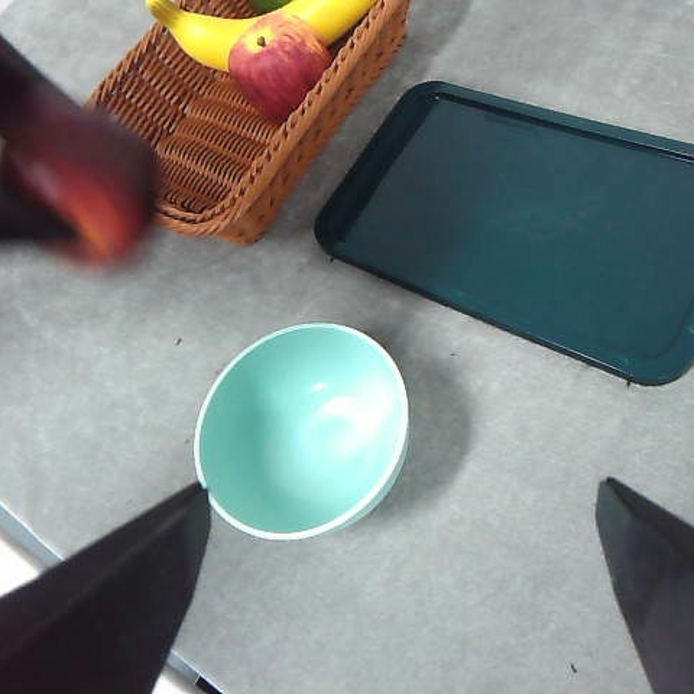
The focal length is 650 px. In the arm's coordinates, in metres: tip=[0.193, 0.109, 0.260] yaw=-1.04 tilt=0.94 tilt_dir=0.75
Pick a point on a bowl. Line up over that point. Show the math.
Bowl: at (302, 428)
Spot straight below the gripper: (541, 645)
Gap right in the picture ≈ -0.132 m
Gap up in the picture ≈ 0.124 m
Picture right, in the arm's axes = (cos(yaw), sin(yaw)) = (cos(-1.04), sin(-1.04)) = (0.506, -0.862)
Picture up, in the arm's axes = (-sin(yaw), cos(yaw)) = (0.862, 0.506)
Move = gap right · picture right + gap up · picture up = -0.132 · (0.506, -0.862) + 0.124 · (0.862, 0.506) = (0.040, 0.177) m
Goal = tip + move = (0.193, 0.109) + (0.040, 0.177) = (0.233, 0.286) m
Distance to move = √(0.040² + 0.177²) = 0.181 m
Already lined up (within 0.02 m)? 0.181 ≥ 0.02, so no
